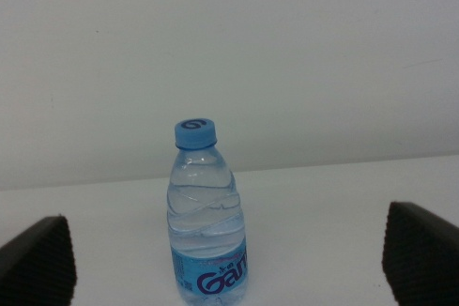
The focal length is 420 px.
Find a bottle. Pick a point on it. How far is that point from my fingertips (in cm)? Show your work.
Where the fingertips would meet: pixel (233, 253), depth ≈ 11.9 cm
Bottle: pixel (206, 226), depth ≈ 32.2 cm
Ahead = object depth - fingertip depth = 32.2 - 11.9 = 20.3 cm
Right of the fingertips ≈ -0.7 cm
Down from the fingertips ≈ 3.4 cm
Straight-line distance = sqrt(ahead^2 + right^2 + down^2) = sqrt(20.3^2 + (-0.7)^2 + 3.4^2) = 20.6 cm
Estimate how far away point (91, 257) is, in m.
0.450
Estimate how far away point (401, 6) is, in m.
0.567
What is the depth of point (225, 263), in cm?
33.3
